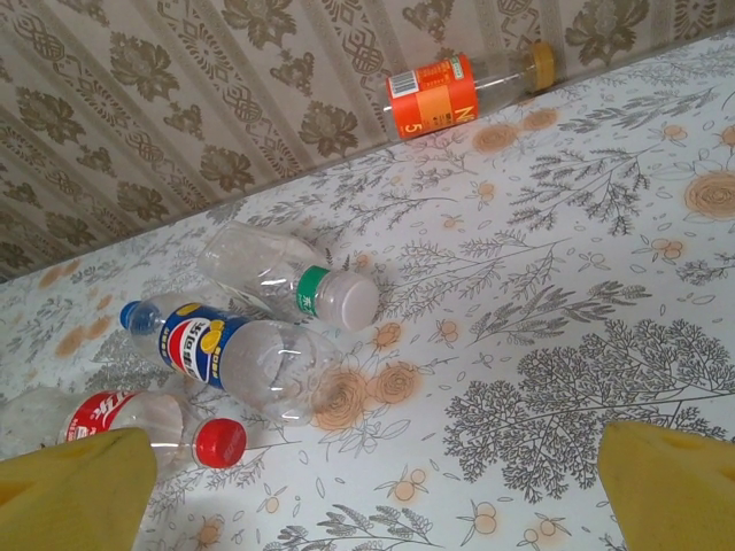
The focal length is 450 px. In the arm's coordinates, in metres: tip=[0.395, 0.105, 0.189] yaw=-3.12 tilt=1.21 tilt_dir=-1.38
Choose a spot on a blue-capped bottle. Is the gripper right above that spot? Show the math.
Blue-capped bottle: pixel (269, 364)
Spot straight below the gripper: below the image
Gap right in the image ≈ -0.119 m
Gap up in the image ≈ 0.109 m
Image right, in the arm's axes = (cos(yaw), sin(yaw)) = (cos(-3.12), sin(-3.12)) = (-1.000, -0.022)
Image up, in the arm's axes = (-sin(yaw), cos(yaw)) = (0.022, -1.000)
Move = gap right × image right + gap up × image up = -0.119 × (-1.000, -0.022) + 0.109 × (0.022, -1.000) = (0.121, -0.106) m
Target = tip + move = (0.395, 0.105) + (0.121, -0.106) = (0.516, -0.001) m
Length of the move = √(0.121² + (-0.106)²) = 0.161 m
Lined up (within 0.02 m)? 0.161 ≥ 0.02, so no
